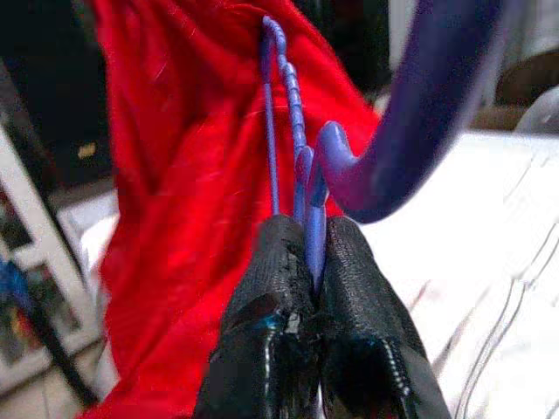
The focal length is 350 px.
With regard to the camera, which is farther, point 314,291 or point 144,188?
point 144,188

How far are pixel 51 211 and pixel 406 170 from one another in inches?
48.69

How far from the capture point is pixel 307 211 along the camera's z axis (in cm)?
8.3

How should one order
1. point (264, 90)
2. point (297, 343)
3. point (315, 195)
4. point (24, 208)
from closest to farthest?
point (297, 343)
point (315, 195)
point (264, 90)
point (24, 208)

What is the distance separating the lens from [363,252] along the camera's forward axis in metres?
0.07

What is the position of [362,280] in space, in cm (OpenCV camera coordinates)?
(1.6, 1.4, 6.6)

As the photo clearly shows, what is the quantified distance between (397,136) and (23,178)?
1208 millimetres

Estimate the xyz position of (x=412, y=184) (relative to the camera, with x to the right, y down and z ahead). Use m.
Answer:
(0.019, -0.003, 0.051)

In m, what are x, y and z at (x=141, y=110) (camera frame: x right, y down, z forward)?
(-0.075, -0.052, 0.196)

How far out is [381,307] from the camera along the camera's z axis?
62mm

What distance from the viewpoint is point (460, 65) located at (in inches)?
1.58

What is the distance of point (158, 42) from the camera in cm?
18.8

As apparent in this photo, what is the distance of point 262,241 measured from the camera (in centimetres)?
8.1

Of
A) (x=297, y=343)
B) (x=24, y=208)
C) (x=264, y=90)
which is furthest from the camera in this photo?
(x=24, y=208)

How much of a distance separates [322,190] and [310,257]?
0.01 m

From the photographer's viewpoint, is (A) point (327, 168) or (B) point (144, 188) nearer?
(A) point (327, 168)

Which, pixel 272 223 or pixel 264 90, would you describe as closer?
pixel 272 223

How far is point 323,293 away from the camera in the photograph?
70mm

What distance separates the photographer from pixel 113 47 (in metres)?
0.19

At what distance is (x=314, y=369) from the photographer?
0.06m

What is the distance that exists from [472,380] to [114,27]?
0.878 feet

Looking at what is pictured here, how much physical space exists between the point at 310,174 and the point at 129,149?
0.499 feet

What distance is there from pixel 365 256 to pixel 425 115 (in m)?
0.04
